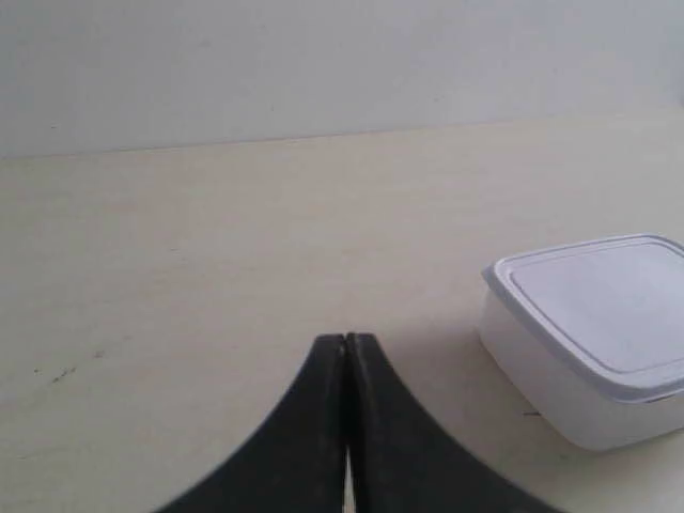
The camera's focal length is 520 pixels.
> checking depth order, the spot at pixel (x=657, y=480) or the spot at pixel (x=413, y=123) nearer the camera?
The spot at pixel (x=657, y=480).
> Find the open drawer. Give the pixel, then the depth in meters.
Not found.
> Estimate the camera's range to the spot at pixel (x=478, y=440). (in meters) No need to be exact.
About 0.32 m.
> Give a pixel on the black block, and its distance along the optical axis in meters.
Not found.
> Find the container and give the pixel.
(x=599, y=330)
